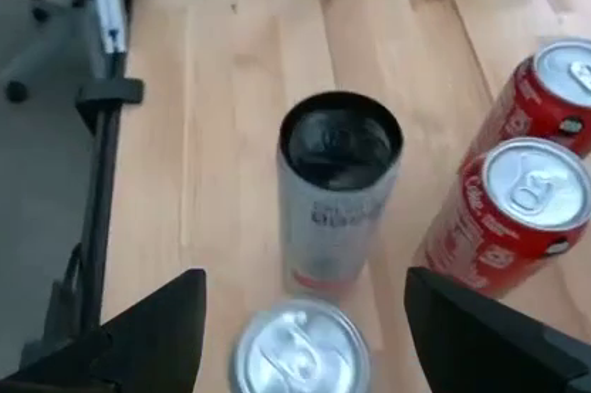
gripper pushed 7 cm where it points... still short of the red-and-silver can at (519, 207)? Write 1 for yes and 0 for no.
1
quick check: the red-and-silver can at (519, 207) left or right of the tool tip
right
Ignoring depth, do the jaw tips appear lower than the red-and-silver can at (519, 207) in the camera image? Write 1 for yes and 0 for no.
1
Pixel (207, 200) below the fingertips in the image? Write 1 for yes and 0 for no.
0
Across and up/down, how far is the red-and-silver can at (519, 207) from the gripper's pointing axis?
11.1 cm right; 2.4 cm down
